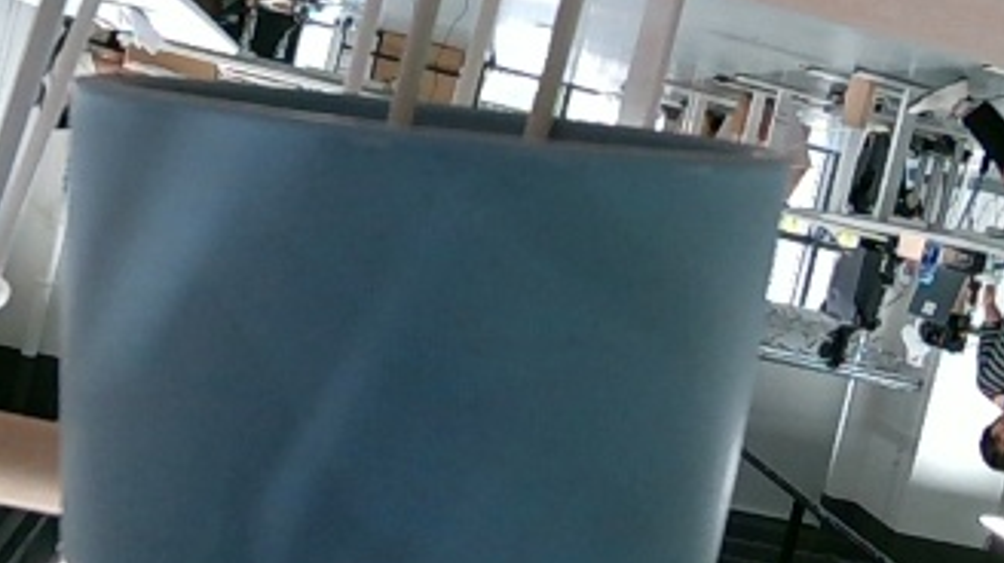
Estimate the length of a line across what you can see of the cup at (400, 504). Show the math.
Physical span ~ 6.3 cm
Edge pixels: (67, 482), (720, 526)
Apparent span = sqrt((720 - 67)**2 + (526 - 482)**2) = 654 px
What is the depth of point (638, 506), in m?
0.106
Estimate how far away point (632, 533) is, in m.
0.106
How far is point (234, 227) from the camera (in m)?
0.097
